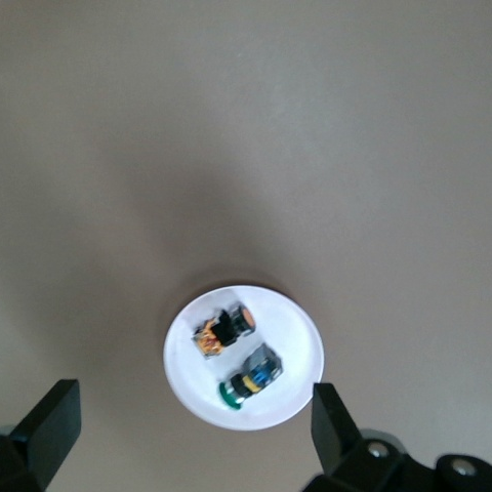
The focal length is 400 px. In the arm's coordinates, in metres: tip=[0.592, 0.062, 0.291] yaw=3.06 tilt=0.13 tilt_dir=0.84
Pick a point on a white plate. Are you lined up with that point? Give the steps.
White plate: at (286, 328)
Spot straight below the gripper: (233, 244)
Offset right in the picture ~ 0.060 m
Offset up in the picture ~ -0.099 m
Picture right, in the arm's axes = (cos(yaw), sin(yaw)) = (cos(3.06), sin(3.06)) = (-0.997, 0.082)
Picture up, in the arm's axes = (-sin(yaw), cos(yaw)) = (-0.082, -0.997)
Move = offset right * picture right + offset up * picture up = 0.060 * (-0.997, 0.082) + (-0.099) * (-0.082, -0.997) = (-0.052, 0.104) m
Goal = tip + move = (0.592, 0.062) + (-0.052, 0.104) = (0.540, 0.166) m
Distance to move = sqrt((-0.052)**2 + 0.104**2) = 0.116 m
Lined up (within 0.02 m)? 0.116 >= 0.02, so no
